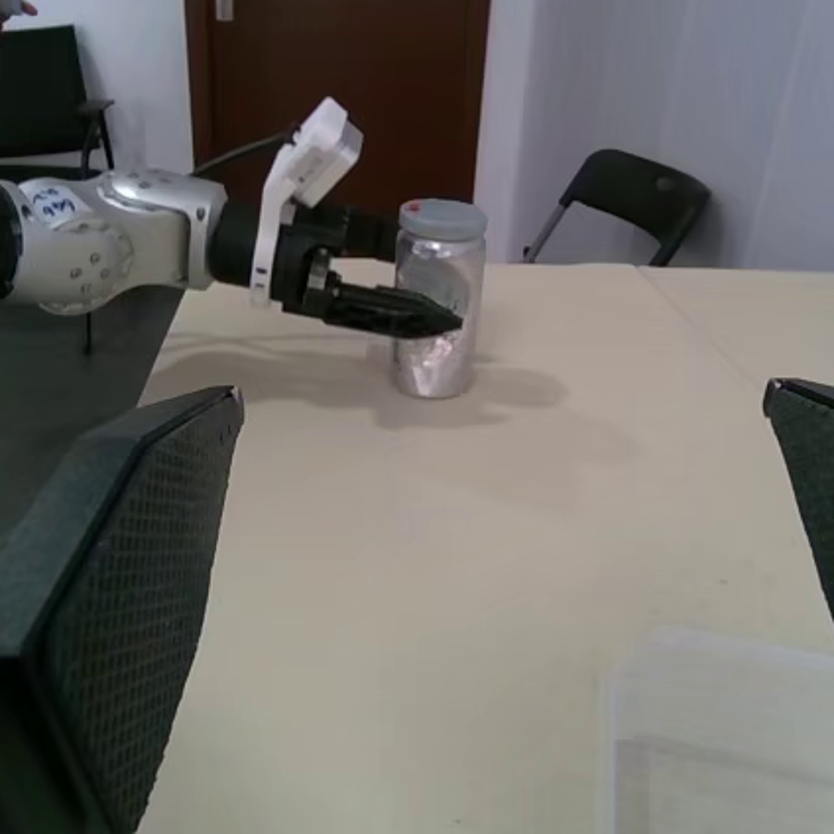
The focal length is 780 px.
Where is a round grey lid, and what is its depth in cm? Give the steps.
Location: (435, 219)
Edge pixels: (400, 215), (486, 224)
Apparent size = sqrt((486 - 400)^2 + (224 - 215)^2) = 86 px
Physical size ≈ 4.9 cm
Distance from the camera = focal length * physical size / apparent size = 780 * 4.9 / 86 = 44.4 cm
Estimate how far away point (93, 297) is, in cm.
40.3
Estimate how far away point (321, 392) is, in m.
0.456
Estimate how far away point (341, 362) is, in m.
0.496
